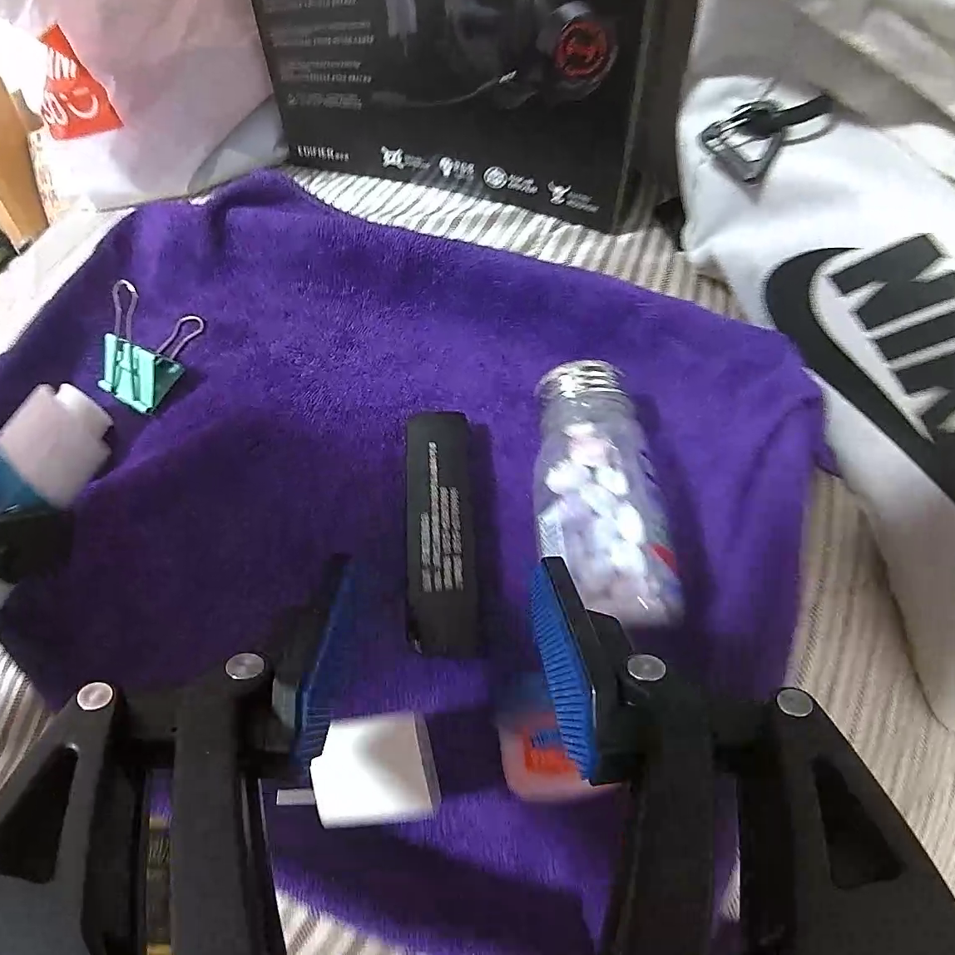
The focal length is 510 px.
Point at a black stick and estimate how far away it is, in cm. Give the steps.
Pixel: (443, 530)
Endpoints: (406, 535), (475, 534)
Size in pixels = sqrt((475 - 406)^2 + (535 - 534)^2) = 69 px
Actual size: about 2.1 cm
Depth = focal length * actual size / size in pixels = 510 * 2.1 / 69 = 15.5 cm
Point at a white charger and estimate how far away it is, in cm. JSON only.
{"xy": [372, 780], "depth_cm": 10.2}
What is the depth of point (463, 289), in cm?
18.8
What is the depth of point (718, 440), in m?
0.159
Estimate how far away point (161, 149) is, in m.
0.246
